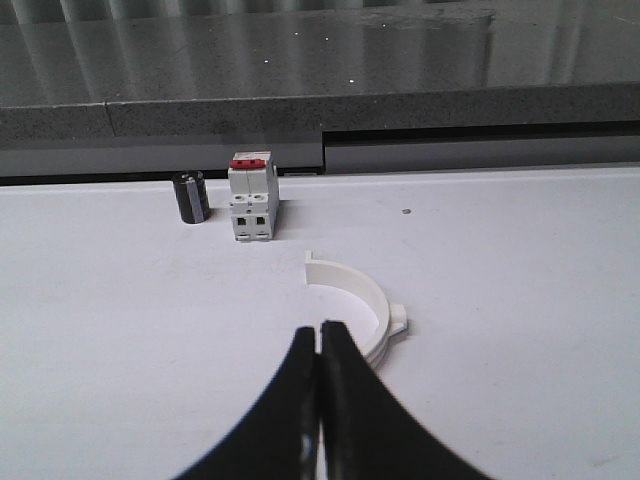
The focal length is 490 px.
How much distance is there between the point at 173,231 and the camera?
48.4cm

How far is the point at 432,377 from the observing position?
313mm

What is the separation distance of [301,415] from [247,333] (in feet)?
0.943

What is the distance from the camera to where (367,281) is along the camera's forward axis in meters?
0.370

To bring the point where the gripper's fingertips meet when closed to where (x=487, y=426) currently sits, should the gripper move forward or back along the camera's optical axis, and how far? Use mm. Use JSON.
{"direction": "forward", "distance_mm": 164}

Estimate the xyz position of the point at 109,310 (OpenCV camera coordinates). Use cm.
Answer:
(-16.2, 6.4, 38.8)

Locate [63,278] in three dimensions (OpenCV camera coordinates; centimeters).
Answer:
(-21.8, 4.3, 42.8)

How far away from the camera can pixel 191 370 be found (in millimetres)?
330

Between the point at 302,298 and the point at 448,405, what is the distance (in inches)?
5.42

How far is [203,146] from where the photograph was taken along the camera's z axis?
1.842 feet

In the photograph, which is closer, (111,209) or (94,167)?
(111,209)

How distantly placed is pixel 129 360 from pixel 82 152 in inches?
13.01

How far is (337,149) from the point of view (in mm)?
559

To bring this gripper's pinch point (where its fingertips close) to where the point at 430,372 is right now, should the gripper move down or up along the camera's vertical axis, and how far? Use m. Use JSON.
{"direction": "down", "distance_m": 0.060}

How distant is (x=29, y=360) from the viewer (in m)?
0.347

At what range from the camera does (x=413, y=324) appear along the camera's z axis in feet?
1.164

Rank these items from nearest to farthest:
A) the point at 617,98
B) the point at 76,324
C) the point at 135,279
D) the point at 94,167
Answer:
the point at 76,324, the point at 135,279, the point at 617,98, the point at 94,167

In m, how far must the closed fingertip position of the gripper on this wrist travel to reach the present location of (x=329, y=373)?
0.026

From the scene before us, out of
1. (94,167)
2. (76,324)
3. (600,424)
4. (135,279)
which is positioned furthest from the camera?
(94,167)

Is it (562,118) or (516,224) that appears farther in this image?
(562,118)

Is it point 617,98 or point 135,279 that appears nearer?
point 135,279

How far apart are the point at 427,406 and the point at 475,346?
62mm

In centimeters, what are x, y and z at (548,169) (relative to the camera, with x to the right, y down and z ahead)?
(25.7, -6.5, 55.1)

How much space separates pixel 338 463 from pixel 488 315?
311 millimetres

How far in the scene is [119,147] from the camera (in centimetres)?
57.0

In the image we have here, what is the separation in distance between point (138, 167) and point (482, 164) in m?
0.399

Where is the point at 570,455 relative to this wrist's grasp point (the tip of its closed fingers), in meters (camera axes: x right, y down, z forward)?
(0.131, 0.088, 0.146)
